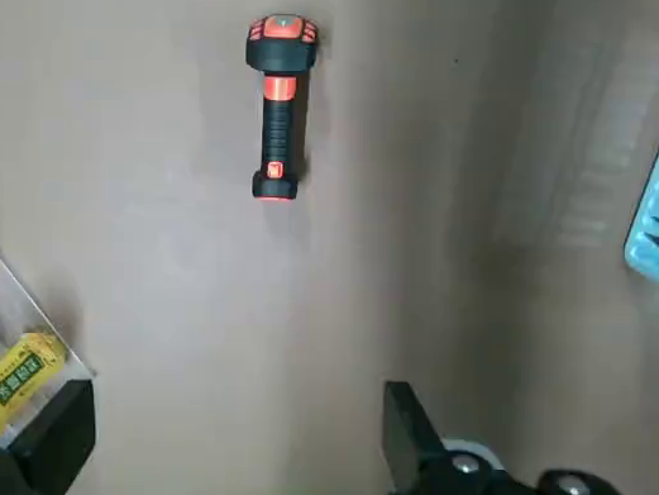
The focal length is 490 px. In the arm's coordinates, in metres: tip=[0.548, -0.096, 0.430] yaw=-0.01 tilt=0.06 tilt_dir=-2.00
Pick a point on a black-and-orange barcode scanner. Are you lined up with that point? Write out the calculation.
Black-and-orange barcode scanner: pixel (281, 43)
Spot straight below the gripper: (274, 207)
Offset right in the image ≈ 0.010 m
Offset up in the image ≈ 0.167 m
Image right, in the arm's axes = (cos(yaw), sin(yaw)) = (cos(-0.01), sin(-0.01)) = (1.000, -0.010)
Image up, in the arm's axes = (-sin(yaw), cos(yaw)) = (0.010, 1.000)
Move = offset right × image right + offset up × image up = 0.010 × (1.000, -0.010) + 0.167 × (0.010, 1.000) = (0.012, 0.167) m
New position = tip + move = (0.548, -0.096) + (0.012, 0.167) = (0.560, 0.071) m
Length of the move = √(0.012² + 0.167²) = 0.167 m
Lined up (within 0.02 m)? 0.167 ≥ 0.02, so no
